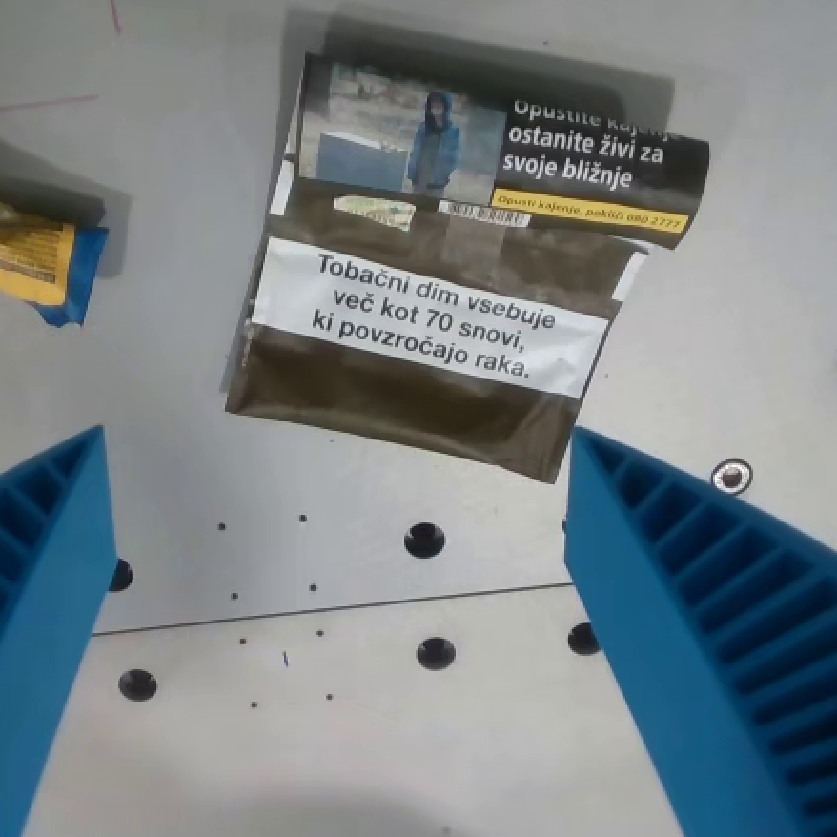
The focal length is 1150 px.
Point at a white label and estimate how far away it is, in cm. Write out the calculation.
Location: (325, 294)
Endpoints: (261, 279), (592, 362)
Apparent size = √((592 - 261)² + (362 - 279)²) = 341 px
Real size ≈ 13.8 cm
Depth = focal length · real size / apparent size = 1150 · 13.8 / 341 = 46.5 cm
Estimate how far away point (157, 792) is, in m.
0.56
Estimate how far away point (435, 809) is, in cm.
57.1
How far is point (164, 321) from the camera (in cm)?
46.5
